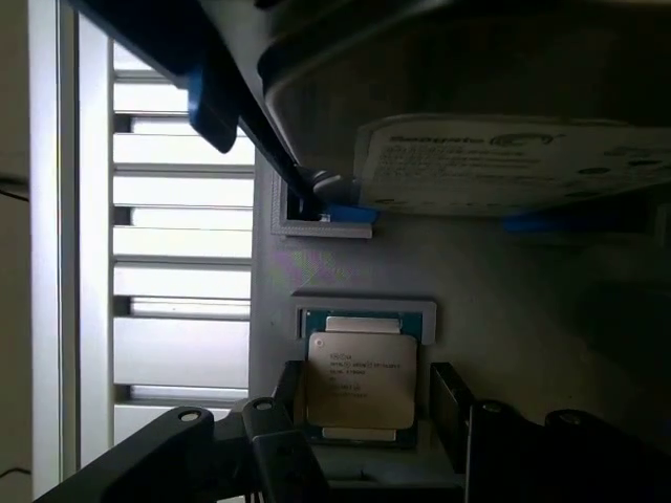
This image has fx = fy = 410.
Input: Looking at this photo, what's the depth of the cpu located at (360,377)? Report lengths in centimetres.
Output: Maybe 15.7 cm.
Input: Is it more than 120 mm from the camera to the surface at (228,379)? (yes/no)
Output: yes
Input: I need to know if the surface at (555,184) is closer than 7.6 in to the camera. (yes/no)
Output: yes
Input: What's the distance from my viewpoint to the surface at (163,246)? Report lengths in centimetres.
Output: About 18.0 cm from the camera.
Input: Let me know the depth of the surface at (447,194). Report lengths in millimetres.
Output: 108 mm.
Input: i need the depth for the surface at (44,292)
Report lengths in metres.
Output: Close to 0.180 m.
